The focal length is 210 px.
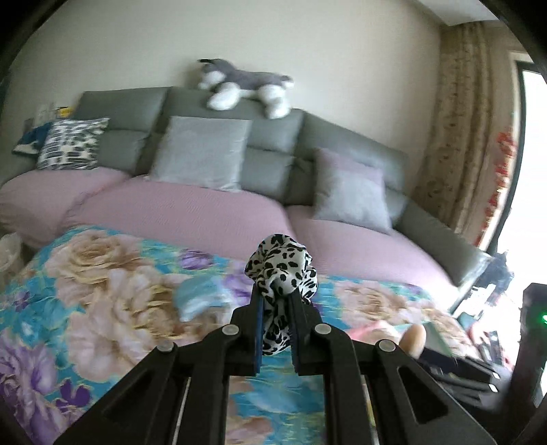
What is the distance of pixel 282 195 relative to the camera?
1025mm

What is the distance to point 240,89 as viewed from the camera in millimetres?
932

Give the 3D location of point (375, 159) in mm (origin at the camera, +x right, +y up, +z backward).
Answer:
(619, 459, -1090)

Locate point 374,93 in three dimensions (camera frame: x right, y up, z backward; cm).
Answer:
(72.4, 101.3, -111.1)

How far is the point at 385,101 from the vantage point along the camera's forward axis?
1.138m

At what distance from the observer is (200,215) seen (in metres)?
0.582

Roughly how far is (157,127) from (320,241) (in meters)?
1.027

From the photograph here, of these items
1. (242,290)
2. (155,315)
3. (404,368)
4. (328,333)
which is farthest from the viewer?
(242,290)

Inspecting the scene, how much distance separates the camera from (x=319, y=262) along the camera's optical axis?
58.0cm

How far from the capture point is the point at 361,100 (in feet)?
3.726

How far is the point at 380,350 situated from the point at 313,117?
4.068ft

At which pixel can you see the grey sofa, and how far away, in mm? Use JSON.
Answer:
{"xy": [273, 144], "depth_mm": 1004}

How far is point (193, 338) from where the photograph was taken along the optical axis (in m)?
0.251

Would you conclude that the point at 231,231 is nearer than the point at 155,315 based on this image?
No

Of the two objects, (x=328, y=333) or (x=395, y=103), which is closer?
(x=328, y=333)

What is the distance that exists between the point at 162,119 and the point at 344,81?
117.2 centimetres

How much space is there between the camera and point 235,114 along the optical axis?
2.999ft
